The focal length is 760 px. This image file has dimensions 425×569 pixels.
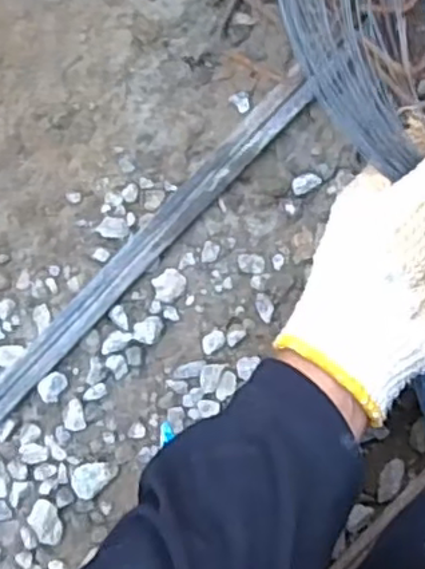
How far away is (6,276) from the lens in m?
0.512

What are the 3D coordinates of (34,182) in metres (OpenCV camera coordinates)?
(-0.117, -0.067, 0.507)

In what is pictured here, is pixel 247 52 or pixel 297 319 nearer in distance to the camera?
pixel 297 319

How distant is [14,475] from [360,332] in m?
0.306

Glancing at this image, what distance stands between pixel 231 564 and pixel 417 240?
15.1cm

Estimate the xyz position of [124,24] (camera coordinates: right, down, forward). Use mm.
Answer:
(-56, -166, 487)

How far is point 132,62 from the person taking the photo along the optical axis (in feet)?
1.610

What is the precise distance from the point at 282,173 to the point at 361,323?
207mm

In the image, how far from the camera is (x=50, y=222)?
509 millimetres

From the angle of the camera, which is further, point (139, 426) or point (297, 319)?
point (139, 426)

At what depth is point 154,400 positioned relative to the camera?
517mm

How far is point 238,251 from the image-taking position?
0.506 meters

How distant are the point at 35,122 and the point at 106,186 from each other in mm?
61

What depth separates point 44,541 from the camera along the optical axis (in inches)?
20.44

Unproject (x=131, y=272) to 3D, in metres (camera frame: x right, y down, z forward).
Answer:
(-0.052, -0.008, 0.496)

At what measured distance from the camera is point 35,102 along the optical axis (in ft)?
1.634

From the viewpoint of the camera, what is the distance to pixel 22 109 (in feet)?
1.636

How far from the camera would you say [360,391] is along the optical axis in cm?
31.7

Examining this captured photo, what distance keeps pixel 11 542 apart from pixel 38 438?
3.01 inches

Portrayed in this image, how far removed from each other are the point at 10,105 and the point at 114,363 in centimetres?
18.2
